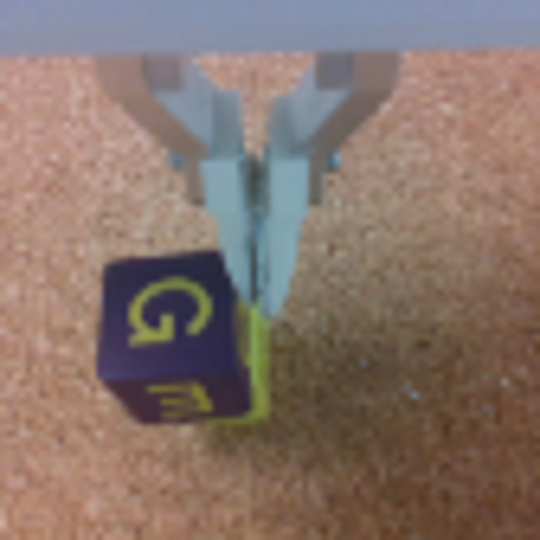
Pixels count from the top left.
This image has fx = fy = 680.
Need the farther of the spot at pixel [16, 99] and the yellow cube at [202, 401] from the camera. the spot at pixel [16, 99]
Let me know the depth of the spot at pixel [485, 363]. around 9.2 inches
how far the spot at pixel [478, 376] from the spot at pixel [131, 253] around 5.5 inches
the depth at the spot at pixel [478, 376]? around 9.1 inches
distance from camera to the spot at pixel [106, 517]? around 8.5 inches
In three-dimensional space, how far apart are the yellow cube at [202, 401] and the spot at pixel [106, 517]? around 2.5 inches
